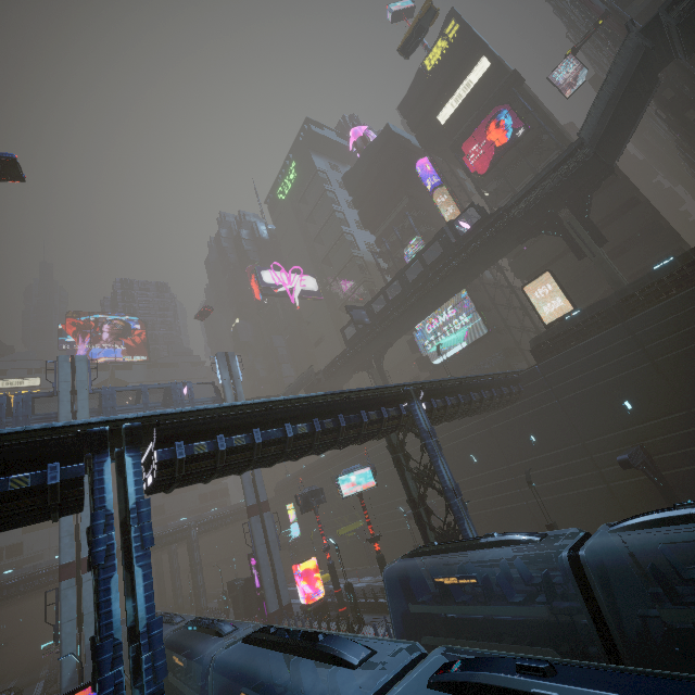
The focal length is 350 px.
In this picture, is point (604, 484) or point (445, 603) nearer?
point (445, 603)

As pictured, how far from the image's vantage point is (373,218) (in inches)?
2183

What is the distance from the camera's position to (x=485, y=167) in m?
38.6

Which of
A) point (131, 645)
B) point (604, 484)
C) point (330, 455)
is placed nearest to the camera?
point (131, 645)

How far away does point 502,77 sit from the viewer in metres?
40.0

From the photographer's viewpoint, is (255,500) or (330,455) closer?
(255,500)

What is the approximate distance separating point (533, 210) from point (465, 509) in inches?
938

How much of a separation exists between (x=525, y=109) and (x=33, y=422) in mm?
54413

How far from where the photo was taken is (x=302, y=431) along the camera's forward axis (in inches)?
560

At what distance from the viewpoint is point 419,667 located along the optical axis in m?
6.17

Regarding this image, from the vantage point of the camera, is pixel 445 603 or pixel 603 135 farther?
pixel 603 135

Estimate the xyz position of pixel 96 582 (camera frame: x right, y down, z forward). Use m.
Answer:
(-7.04, 6.59, 9.73)

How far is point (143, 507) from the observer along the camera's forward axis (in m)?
10.0

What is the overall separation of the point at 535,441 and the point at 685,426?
868 cm

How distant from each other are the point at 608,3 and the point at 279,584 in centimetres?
5887

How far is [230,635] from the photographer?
3500 cm

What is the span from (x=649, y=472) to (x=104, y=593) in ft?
86.6

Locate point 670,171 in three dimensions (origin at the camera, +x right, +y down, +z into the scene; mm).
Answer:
(61534, -33611, 66188)

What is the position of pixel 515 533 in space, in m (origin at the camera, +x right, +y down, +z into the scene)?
(5.40, 5.99, 11.18)

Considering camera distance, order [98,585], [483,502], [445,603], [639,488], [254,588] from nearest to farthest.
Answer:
[98,585], [445,603], [639,488], [483,502], [254,588]

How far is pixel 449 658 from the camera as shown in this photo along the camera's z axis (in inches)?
455

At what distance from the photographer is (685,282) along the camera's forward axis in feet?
66.6

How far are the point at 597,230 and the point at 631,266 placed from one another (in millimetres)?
7154
